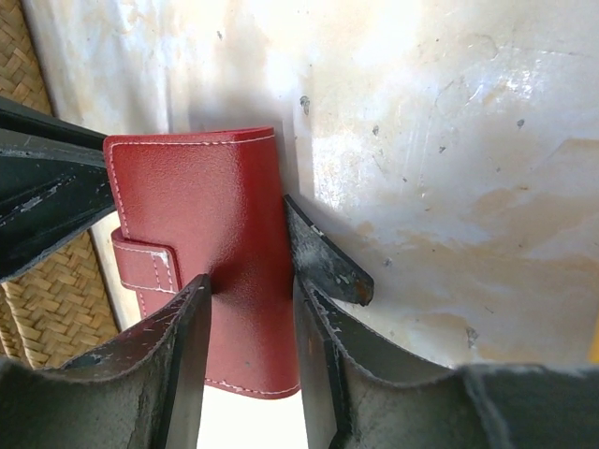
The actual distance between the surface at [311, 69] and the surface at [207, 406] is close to 8.0 in.
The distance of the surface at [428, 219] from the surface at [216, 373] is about 4.1 in.
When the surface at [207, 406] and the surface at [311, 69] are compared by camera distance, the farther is the surface at [207, 406].
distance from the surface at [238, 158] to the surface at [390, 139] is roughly 1.8 in
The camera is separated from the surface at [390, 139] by 4.5 in.
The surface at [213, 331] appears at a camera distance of 6.1 in.
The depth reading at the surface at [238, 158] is 5.0 in.
